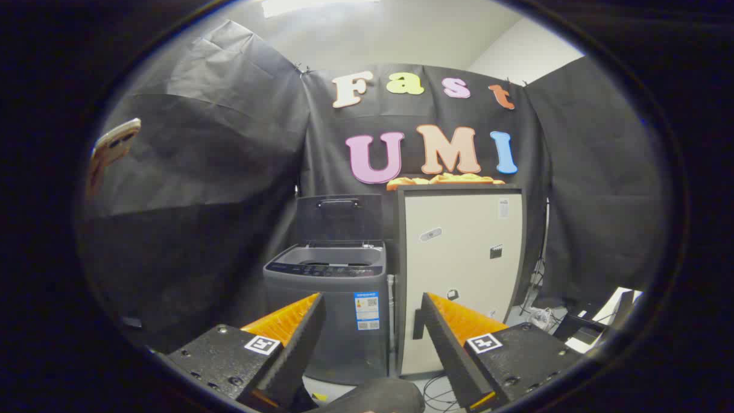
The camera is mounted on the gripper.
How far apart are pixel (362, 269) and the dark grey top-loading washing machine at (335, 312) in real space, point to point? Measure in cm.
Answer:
I'd say 14.7 centimetres.
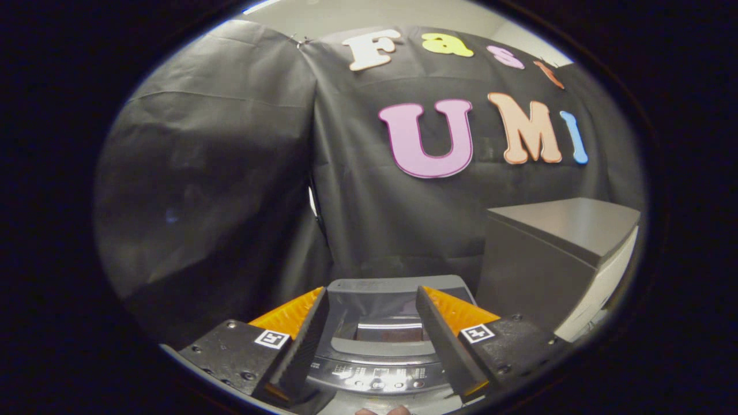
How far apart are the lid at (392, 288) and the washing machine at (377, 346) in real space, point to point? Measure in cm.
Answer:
I'd say 16.9 centimetres.
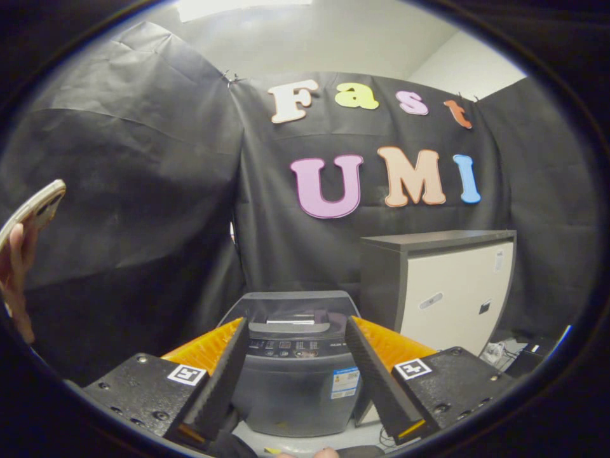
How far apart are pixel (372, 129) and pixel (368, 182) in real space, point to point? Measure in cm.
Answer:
I'd say 25.2 centimetres.
